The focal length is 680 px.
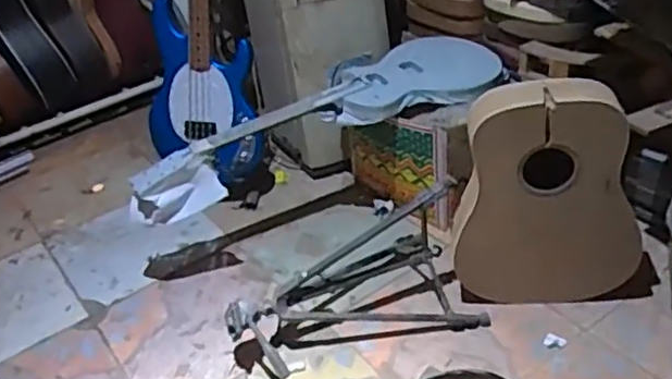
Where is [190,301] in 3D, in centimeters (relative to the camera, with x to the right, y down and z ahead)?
(-34.2, 26.2, 161.5)

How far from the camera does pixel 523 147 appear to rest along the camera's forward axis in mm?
1279

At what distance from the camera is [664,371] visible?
133.5 cm

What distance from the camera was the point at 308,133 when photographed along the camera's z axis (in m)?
1.923

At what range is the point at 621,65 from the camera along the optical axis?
1.532 meters

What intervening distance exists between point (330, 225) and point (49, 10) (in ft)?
3.879

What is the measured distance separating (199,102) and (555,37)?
3.034 ft

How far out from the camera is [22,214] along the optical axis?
6.799 ft

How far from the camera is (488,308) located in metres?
1.513

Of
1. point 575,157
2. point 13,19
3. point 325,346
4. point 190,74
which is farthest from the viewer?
point 13,19

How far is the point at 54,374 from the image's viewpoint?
1515mm

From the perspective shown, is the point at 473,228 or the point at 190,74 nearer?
the point at 473,228

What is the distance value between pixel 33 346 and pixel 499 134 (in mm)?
1149

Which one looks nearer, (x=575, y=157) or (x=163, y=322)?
(x=575, y=157)

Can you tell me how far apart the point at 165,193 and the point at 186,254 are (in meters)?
0.282

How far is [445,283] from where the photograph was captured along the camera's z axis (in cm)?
156.6

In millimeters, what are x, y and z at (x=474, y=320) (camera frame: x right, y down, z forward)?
(299, 282, 1464)

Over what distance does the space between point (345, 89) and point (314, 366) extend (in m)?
0.642

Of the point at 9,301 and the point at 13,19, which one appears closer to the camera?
the point at 9,301

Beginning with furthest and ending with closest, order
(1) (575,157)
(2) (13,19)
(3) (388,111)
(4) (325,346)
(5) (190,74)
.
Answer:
(2) (13,19) > (5) (190,74) > (3) (388,111) > (4) (325,346) > (1) (575,157)

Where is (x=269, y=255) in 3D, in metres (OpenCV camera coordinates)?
(-0.169, 0.166, 1.729)

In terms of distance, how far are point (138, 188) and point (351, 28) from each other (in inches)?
27.68

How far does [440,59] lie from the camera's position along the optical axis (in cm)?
172.2
